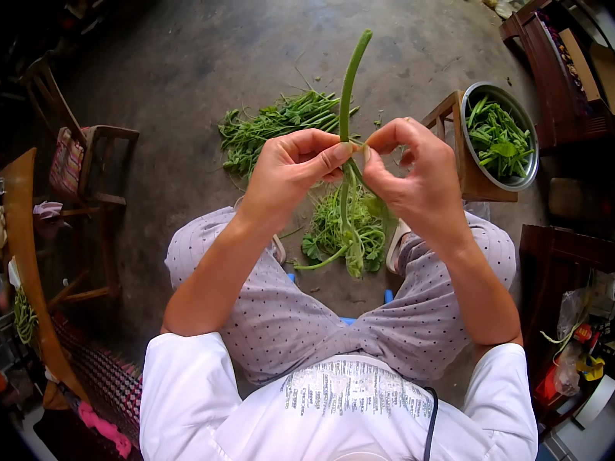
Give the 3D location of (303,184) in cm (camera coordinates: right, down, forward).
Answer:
(-0.4, -4.0, 20.3)

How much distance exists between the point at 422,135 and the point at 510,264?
0.802 ft

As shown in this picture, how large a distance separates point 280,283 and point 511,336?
0.42 m

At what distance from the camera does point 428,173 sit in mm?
160

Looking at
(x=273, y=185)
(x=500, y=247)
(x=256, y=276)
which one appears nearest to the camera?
(x=273, y=185)

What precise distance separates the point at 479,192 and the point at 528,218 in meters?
0.65

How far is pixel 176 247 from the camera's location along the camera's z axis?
317 mm

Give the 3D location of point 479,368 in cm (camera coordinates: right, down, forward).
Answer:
(22.1, 18.0, 20.7)

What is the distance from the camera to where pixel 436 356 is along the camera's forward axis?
320 mm

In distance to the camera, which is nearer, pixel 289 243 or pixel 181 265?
pixel 181 265

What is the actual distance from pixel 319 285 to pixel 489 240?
1.965 feet

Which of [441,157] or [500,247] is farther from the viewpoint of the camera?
[500,247]

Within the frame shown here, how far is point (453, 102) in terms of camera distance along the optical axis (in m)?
0.45

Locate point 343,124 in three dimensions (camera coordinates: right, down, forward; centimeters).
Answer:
(3.2, -9.7, 19.7)

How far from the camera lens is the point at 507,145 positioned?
0.34m

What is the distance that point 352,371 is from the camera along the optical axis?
0.919ft

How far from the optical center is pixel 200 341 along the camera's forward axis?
9.95 inches

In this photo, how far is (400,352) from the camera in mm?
375

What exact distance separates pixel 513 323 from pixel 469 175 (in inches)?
13.99

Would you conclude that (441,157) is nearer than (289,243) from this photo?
Yes

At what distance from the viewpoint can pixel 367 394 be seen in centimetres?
23.8

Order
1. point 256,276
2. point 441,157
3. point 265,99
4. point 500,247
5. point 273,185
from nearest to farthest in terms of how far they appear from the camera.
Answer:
point 441,157 → point 273,185 → point 500,247 → point 256,276 → point 265,99

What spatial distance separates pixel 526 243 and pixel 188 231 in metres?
1.17
